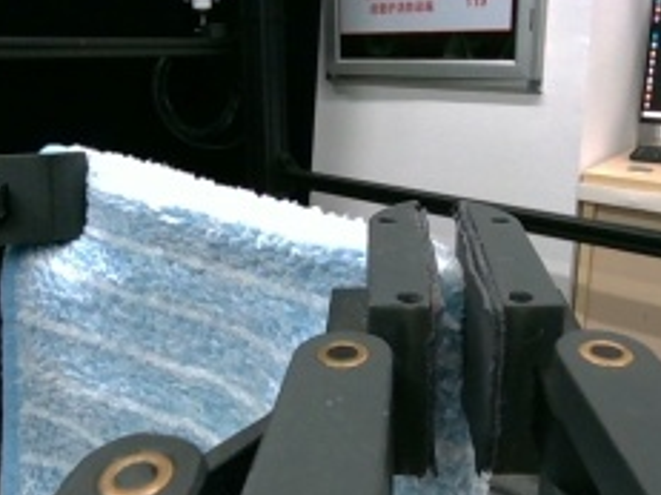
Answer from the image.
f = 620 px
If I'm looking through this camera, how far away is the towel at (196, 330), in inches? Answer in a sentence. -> The towel at (196, 330) has a depth from the camera of 6.0 in.
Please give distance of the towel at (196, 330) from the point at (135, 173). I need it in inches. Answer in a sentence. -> The Euclidean distance from the towel at (196, 330) to the point at (135, 173) measures 2.0 in.
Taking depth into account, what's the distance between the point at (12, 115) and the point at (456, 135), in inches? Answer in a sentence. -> The estimated distance from the point at (456, 135) to the point at (12, 115) is 38.3 in.
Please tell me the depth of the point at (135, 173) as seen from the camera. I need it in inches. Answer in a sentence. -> From the viewpoint of this photo, the point at (135, 173) is 6.8 in away.
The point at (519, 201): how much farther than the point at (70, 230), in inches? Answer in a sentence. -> The distance from the camera to the point at (519, 201) exceeds that to the point at (70, 230) by 50.3 in.
